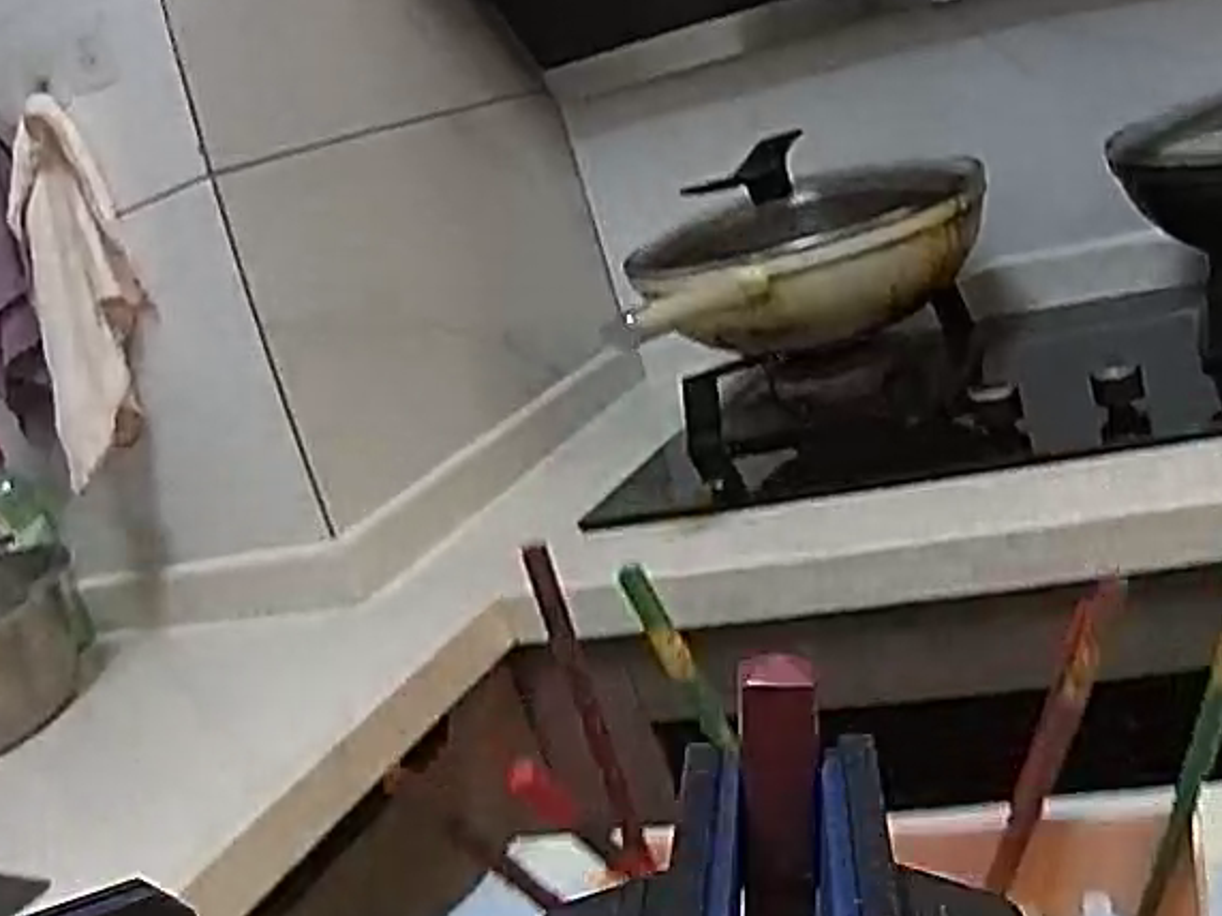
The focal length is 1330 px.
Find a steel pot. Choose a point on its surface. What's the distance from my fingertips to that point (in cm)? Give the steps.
Where the fingertips would meet: pixel (796, 827), depth: about 12.9 cm
Steel pot: pixel (818, 264), depth: about 102.0 cm
Forward = object depth - fingertip depth = 102.0 - 12.9 = 89.1 cm
Right of the fingertips: about 2.4 cm
Down from the fingertips: about -18.9 cm
Total distance = sqrt(forward^2 + right^2 + down^2) = sqrt(89.1^2 + 2.4^2 + (-18.9)^2) = 91.1 cm
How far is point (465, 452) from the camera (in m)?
1.18
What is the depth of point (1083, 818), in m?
0.38
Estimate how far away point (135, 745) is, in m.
0.85
